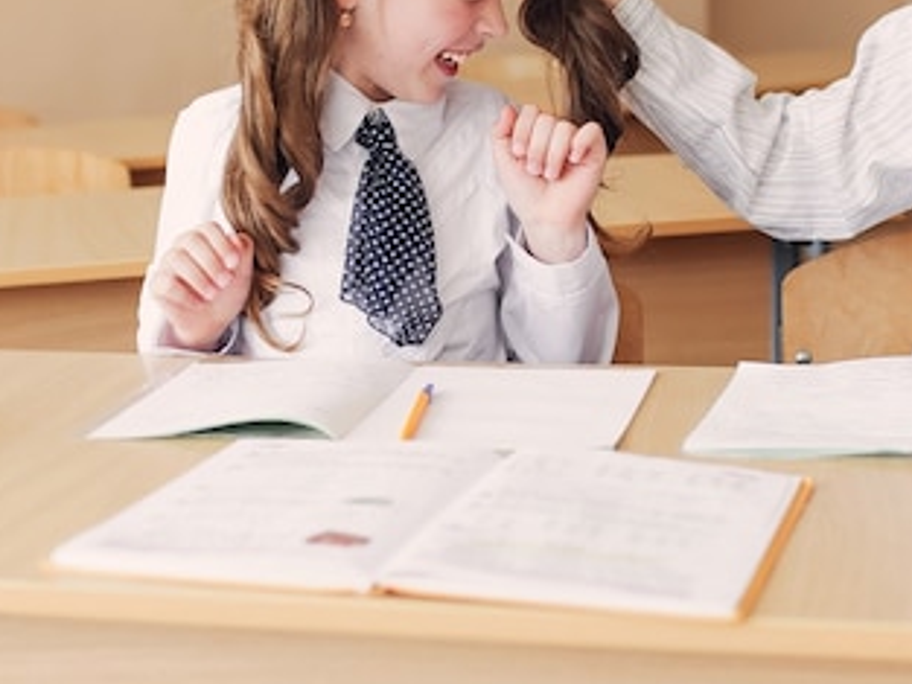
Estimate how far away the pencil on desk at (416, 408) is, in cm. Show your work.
Endpoints: (430, 383), (404, 441)
Actual span ≈ 4.7 cm
Span in the image = sqrt((430 - 404)^2 + (441 - 383)^2) = 64 px
Focal length ≈ 2080 px
Depth = focal length * actual span / span in the image = 2080 * 4.7 / 64 = 152.8 cm
